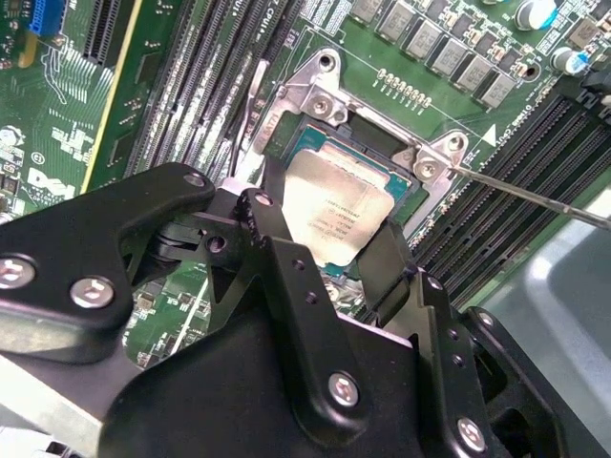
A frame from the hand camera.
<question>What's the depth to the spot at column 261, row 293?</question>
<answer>Somewhere near 93mm.</answer>
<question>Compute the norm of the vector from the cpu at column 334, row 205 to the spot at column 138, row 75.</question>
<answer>~80mm</answer>
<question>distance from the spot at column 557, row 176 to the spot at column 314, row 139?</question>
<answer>My estimate is 95mm.</answer>
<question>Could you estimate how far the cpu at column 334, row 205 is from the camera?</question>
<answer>The depth is 147mm.</answer>
